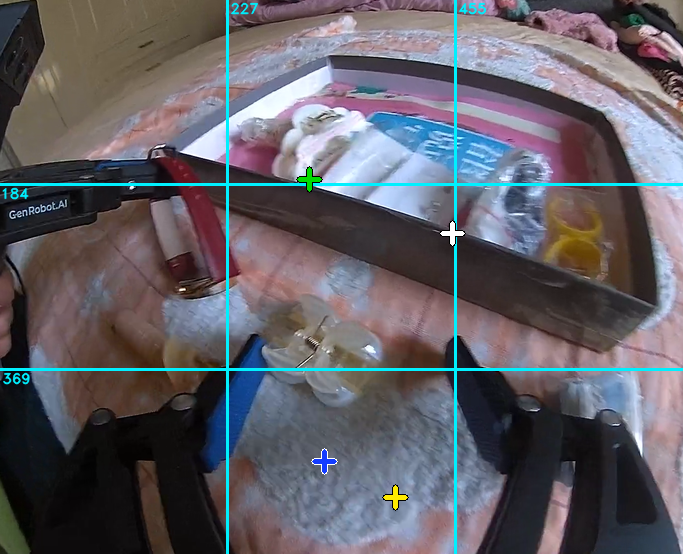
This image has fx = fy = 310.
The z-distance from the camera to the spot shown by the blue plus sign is 105 millimeters.
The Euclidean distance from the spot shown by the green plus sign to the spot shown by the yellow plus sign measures 168 millimeters.
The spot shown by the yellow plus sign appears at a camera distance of 93 millimeters.
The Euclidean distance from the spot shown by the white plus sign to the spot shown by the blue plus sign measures 100 millimeters.
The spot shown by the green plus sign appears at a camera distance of 176 millimeters.
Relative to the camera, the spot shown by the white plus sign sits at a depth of 106 millimeters.
